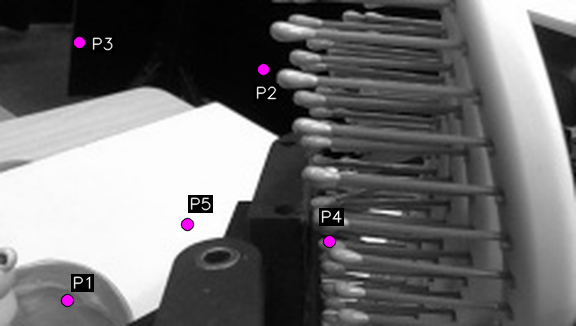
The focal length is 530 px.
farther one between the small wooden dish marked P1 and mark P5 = mark P5
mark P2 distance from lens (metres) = 1.577
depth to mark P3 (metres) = 1.657
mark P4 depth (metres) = 0.077
